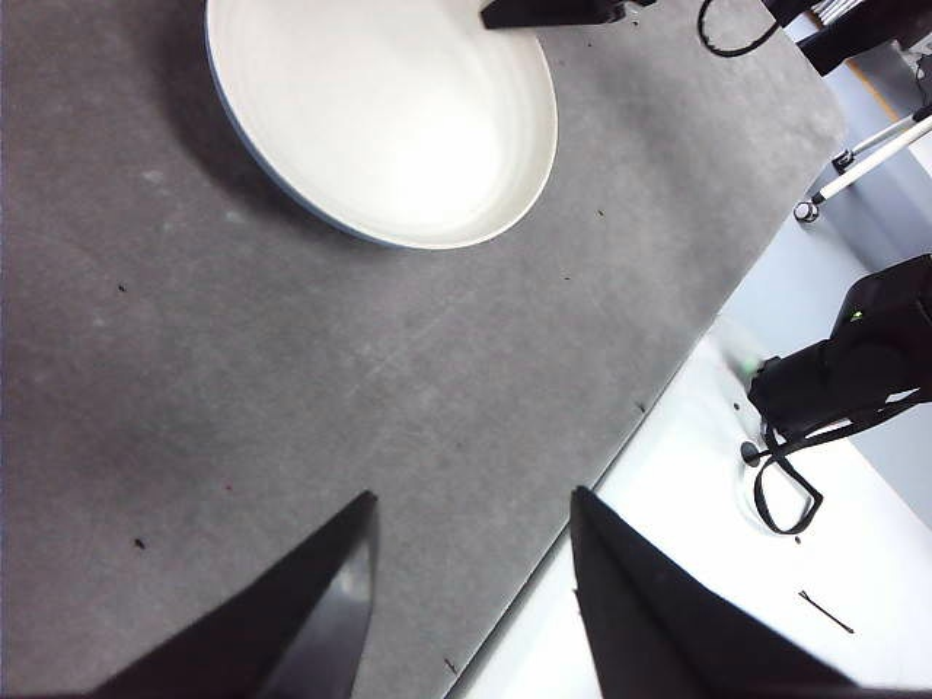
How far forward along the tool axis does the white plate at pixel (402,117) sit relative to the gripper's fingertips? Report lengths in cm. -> Measured along the approach axis, the fingertips are short of the white plate by 34.2 centimetres.
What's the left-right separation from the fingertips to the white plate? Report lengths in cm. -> The left/right gap between the gripper fingers and the white plate measures 4.8 centimetres left.
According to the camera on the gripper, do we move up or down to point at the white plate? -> Aiming the end effector at the white plate requires, in the camera image, a move up.
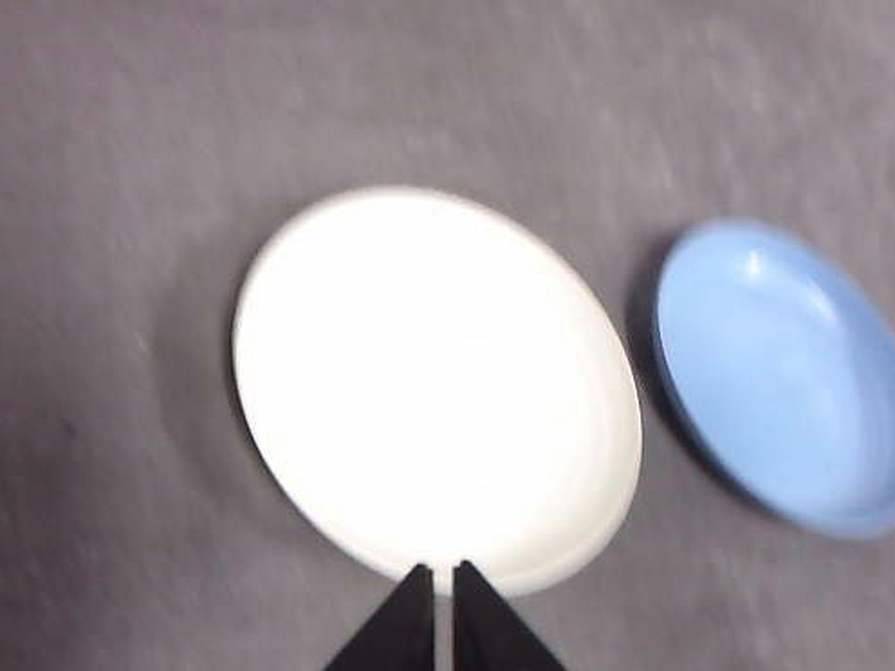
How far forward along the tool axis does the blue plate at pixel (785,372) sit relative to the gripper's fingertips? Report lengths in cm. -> Measured along the approach axis, the fingertips are short of the blue plate at pixel (785,372) by 37.1 centimetres.
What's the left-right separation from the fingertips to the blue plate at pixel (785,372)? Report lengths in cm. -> The left/right gap between the gripper fingers and the blue plate at pixel (785,372) measures 20.8 centimetres right.
